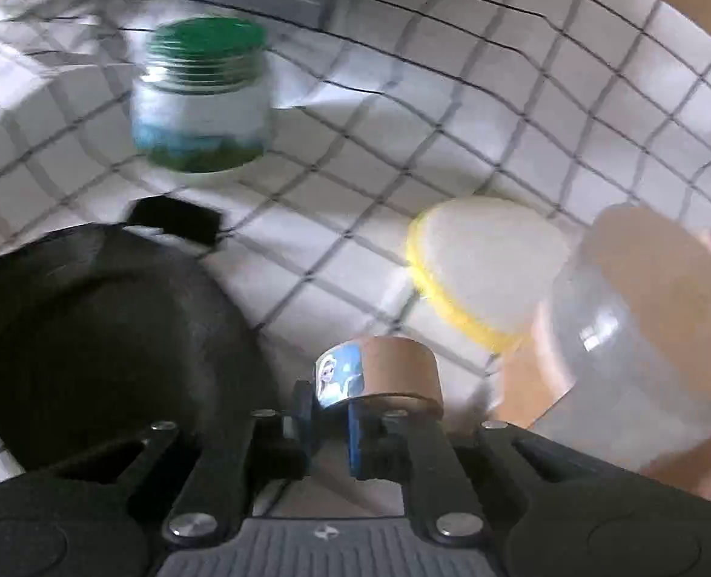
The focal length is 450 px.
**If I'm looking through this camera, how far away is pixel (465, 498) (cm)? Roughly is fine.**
About 6 centimetres.

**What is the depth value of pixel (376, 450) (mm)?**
About 90 millimetres.

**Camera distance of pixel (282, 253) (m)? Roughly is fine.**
About 0.22 metres.

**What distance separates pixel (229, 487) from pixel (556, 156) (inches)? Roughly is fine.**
About 11 inches.

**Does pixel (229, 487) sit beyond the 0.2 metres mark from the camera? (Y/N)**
N.

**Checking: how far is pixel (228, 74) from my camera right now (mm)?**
About 209 millimetres.

